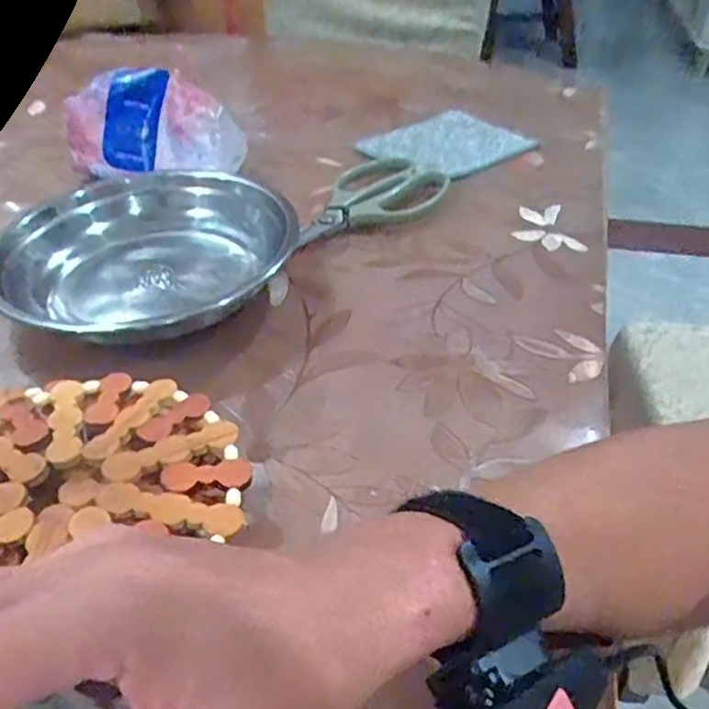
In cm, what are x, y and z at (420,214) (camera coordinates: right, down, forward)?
(5.7, -12.2, 58.7)

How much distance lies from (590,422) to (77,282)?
371mm

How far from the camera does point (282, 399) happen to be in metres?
0.412

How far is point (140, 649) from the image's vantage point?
15.6 centimetres

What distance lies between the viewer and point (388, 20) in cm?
124.4

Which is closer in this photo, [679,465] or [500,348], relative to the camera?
[679,465]

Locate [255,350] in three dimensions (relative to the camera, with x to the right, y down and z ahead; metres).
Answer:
(-0.066, -0.003, 0.453)

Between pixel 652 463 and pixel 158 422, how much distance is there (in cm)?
23.7

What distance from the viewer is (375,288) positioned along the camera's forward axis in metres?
0.504

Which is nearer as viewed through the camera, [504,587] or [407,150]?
[504,587]

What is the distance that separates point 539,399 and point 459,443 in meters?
0.061

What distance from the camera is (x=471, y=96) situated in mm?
1031

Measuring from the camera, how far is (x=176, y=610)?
0.536 ft

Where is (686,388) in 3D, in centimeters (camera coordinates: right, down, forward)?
(45.8, 4.6, 93.3)

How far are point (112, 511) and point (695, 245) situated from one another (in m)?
2.599

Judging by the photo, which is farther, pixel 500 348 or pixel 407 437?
pixel 500 348

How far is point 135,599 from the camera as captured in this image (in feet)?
0.521

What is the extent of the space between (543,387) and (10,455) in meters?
0.298

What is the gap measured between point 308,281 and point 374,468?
0.192m

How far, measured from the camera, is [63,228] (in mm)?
486

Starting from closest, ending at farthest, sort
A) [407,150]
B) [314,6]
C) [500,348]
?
[500,348] < [407,150] < [314,6]

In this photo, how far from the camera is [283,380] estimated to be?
42.7 cm

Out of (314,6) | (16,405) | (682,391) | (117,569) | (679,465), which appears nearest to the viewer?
(117,569)
